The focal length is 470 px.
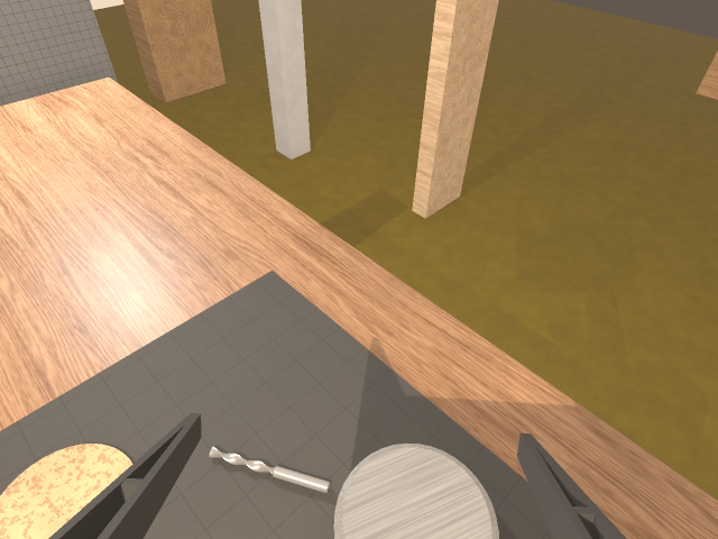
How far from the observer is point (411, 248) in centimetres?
175.3

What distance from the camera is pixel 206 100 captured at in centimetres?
264.1

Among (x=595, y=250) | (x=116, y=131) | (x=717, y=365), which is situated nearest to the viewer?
(x=116, y=131)

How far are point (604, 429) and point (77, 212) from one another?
0.58m

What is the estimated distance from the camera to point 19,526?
0.987ft

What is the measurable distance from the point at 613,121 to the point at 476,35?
1.44m

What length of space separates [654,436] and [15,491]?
1.39 metres

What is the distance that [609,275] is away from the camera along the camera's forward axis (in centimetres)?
166.4

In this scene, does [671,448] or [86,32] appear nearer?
[86,32]

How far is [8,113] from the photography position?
722mm

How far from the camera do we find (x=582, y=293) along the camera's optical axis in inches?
62.92

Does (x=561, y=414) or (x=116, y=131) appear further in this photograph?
(x=116, y=131)

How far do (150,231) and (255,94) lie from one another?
7.916 ft

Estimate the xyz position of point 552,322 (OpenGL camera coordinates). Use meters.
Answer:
(0.621, -0.171, -1.503)

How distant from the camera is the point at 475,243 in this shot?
1.78 metres

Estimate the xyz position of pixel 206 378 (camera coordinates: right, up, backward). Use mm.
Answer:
(-125, -90, -386)

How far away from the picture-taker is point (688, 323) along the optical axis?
150.8cm
